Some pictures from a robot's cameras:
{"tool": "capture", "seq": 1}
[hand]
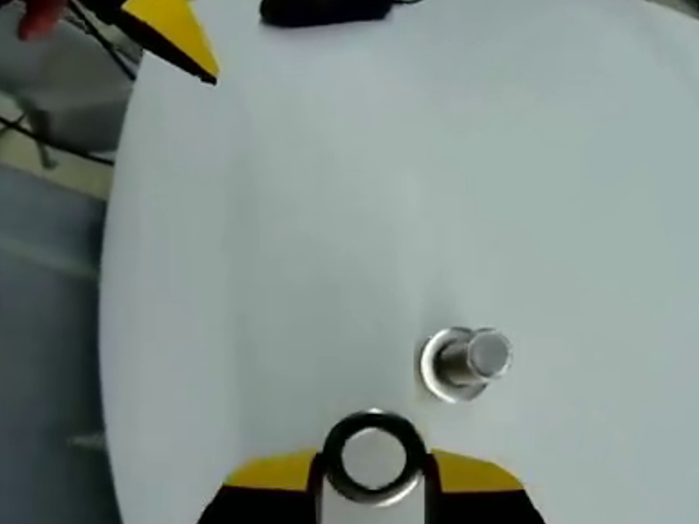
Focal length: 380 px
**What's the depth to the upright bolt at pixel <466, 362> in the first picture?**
12.6 cm

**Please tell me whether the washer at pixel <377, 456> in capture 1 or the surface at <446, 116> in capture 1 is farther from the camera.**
the surface at <446, 116> in capture 1

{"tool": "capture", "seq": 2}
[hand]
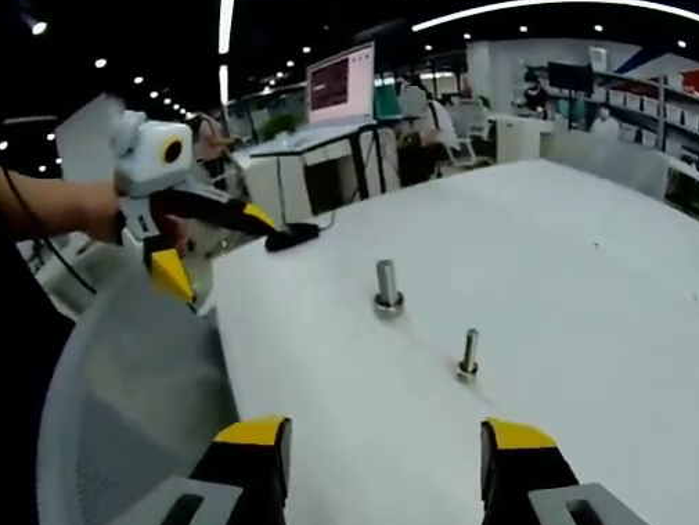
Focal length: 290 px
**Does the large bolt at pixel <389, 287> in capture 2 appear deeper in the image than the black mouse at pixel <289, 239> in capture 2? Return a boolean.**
false

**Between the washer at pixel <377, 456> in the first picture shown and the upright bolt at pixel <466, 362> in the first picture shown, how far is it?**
8.5 cm

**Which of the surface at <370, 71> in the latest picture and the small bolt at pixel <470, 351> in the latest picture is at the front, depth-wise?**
the small bolt at pixel <470, 351> in the latest picture

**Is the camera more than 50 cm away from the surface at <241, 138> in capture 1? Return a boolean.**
false

